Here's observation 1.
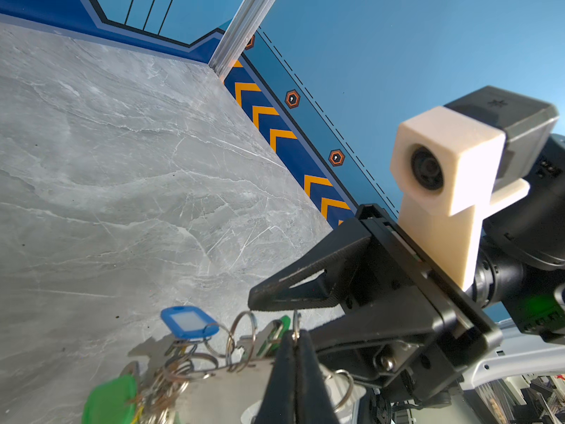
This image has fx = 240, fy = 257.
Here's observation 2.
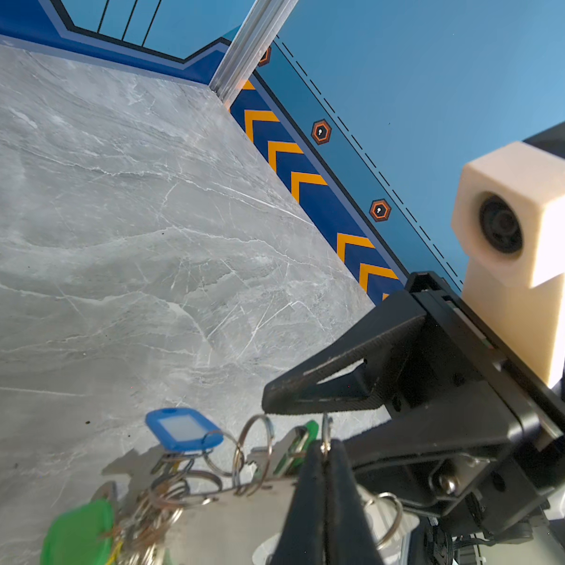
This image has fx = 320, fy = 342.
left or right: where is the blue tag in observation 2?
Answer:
left
